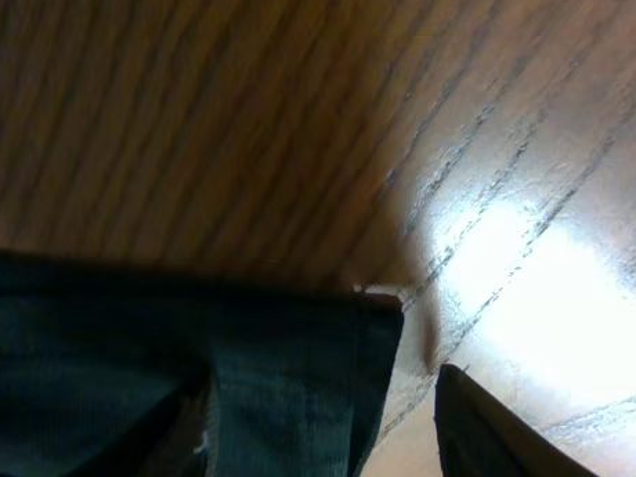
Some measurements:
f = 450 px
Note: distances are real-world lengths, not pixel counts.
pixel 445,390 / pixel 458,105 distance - 0.050 m
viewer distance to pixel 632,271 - 0.089 m
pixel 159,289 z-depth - 0.090 m
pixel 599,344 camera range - 0.097 m
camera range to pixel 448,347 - 0.098 m
